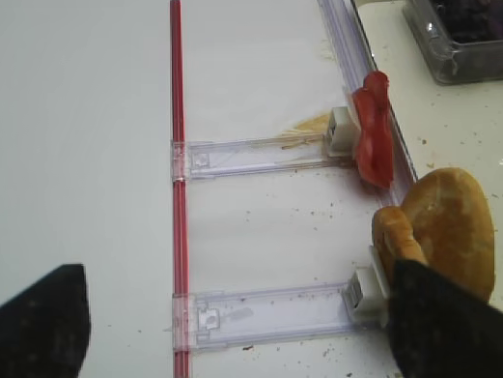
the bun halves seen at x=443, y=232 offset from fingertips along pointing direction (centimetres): 14.9
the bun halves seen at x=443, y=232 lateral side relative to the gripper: right
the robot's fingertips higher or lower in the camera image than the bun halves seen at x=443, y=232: lower
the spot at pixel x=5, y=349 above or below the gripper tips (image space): below
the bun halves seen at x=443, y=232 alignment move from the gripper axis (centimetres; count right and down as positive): [12.4, 5.9]
